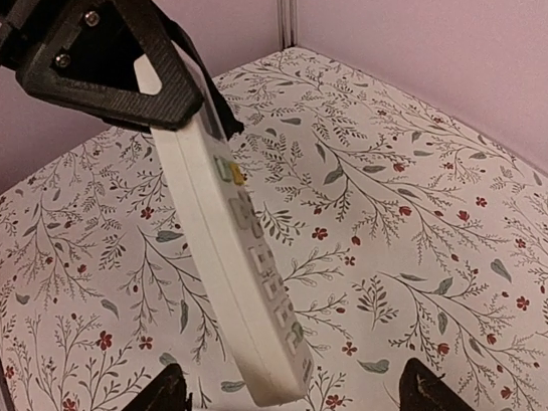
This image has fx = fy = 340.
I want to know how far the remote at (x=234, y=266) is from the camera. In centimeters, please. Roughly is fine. Roughly 11 cm
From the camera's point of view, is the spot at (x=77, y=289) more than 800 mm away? No
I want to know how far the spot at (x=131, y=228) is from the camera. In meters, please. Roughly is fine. Roughly 0.38 m
